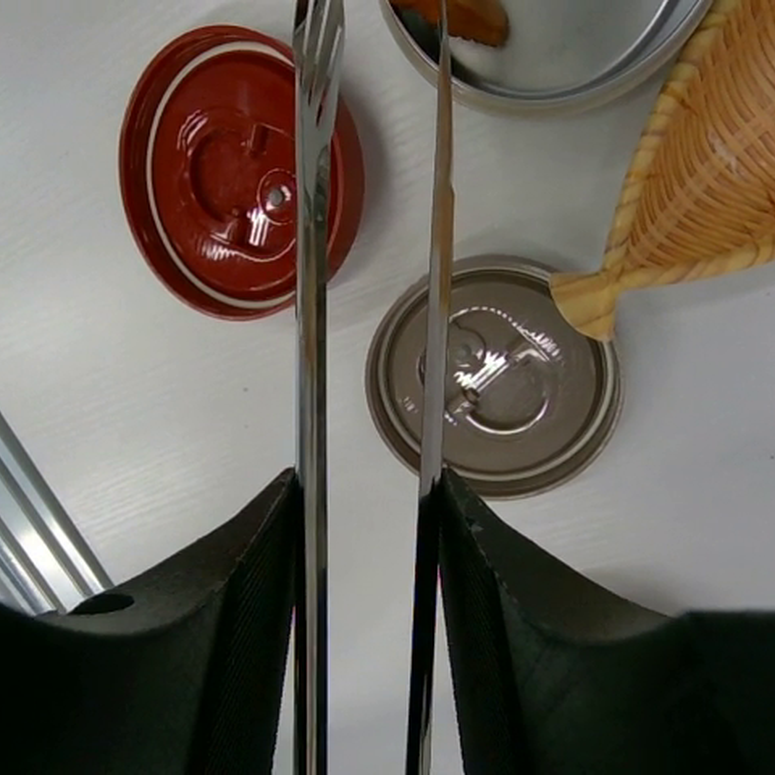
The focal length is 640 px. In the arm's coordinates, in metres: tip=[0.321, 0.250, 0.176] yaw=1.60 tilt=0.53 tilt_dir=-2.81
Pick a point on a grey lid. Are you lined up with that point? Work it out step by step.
Grey lid: pixel (532, 386)
Going straight down, the gripper lands at: (428, 318)
Offset right in the picture ≈ 0.049 m
Offset up in the picture ≈ -0.031 m
Picture right, in the arm's axes = (cos(yaw), sin(yaw)) = (cos(1.60), sin(1.60)) = (-0.029, 1.000)
Picture up, in the arm's axes = (-sin(yaw), cos(yaw)) = (-1.000, -0.029)
Move = offset right * picture right + offset up * picture up = 0.049 * (-0.029, 1.000) + (-0.031) * (-1.000, -0.029) = (0.030, 0.050) m
Goal = tip + move = (0.321, 0.250) + (0.030, 0.050) = (0.351, 0.300) m
Length of the move = sqrt(0.030^2 + 0.050^2) = 0.058 m
Lined up (within 0.02 m)? 0.058 >= 0.02, so no
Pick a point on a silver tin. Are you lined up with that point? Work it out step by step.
Silver tin: pixel (617, 44)
Going straight down, the gripper lands at: (428, 318)
Offset right in the picture ≈ 0.068 m
Offset up in the picture ≈ 0.110 m
Picture right, in the arm's axes = (cos(yaw), sin(yaw)) = (cos(1.60), sin(1.60)) = (-0.029, 1.000)
Picture up, in the arm's axes = (-sin(yaw), cos(yaw)) = (-1.000, -0.029)
Move = offset right * picture right + offset up * picture up = 0.068 * (-0.029, 1.000) + 0.110 * (-1.000, -0.029) = (-0.112, 0.065) m
Goal = tip + move = (0.321, 0.250) + (-0.112, 0.065) = (0.209, 0.315) m
Length of the move = sqrt((-0.112)^2 + 0.065^2) = 0.129 m
Lined up (within 0.02 m)? 0.129 >= 0.02, so no
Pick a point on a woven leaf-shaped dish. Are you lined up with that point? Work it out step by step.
Woven leaf-shaped dish: pixel (767, 152)
Going straight down, the gripper lands at: (428, 318)
Offset right in the picture ≈ 0.128 m
Offset up in the picture ≈ 0.072 m
Picture right, in the arm's axes = (cos(yaw), sin(yaw)) = (cos(1.60), sin(1.60)) = (-0.029, 1.000)
Picture up, in the arm's axes = (-sin(yaw), cos(yaw)) = (-1.000, -0.029)
Move = offset right * picture right + offset up * picture up = 0.128 * (-0.029, 1.000) + 0.072 * (-1.000, -0.029) = (-0.076, 0.126) m
Goal = tip + move = (0.321, 0.250) + (-0.076, 0.126) = (0.245, 0.376) m
Length of the move = sqrt((-0.076)^2 + 0.126^2) = 0.147 m
Lined up (within 0.02 m)? 0.147 >= 0.02, so no
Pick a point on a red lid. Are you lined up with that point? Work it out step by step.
Red lid: pixel (209, 149)
Going straight down, the gripper lands at: (428, 318)
Offset right in the picture ≈ -0.099 m
Offset up in the picture ≈ 0.072 m
Picture right, in the arm's axes = (cos(yaw), sin(yaw)) = (cos(1.60), sin(1.60)) = (-0.029, 1.000)
Picture up, in the arm's axes = (-sin(yaw), cos(yaw)) = (-1.000, -0.029)
Move = offset right * picture right + offset up * picture up = -0.099 * (-0.029, 1.000) + 0.072 * (-1.000, -0.029) = (-0.069, -0.101) m
Goal = tip + move = (0.321, 0.250) + (-0.069, -0.101) = (0.252, 0.149) m
Length of the move = sqrt((-0.069)^2 + (-0.101)^2) = 0.122 m
Lined up (within 0.02 m)? 0.122 >= 0.02, so no
